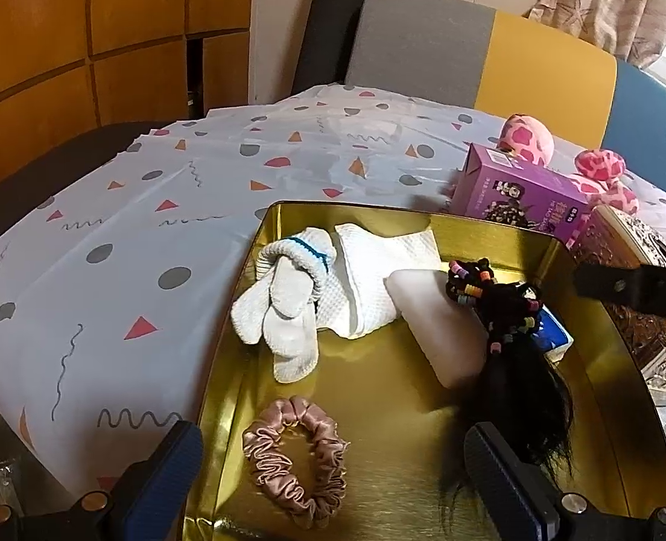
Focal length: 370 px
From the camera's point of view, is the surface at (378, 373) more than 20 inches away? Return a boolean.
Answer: false
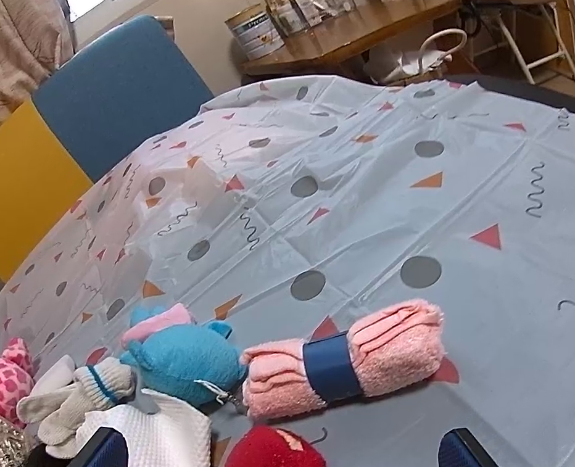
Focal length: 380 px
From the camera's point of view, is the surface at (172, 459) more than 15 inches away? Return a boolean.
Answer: false
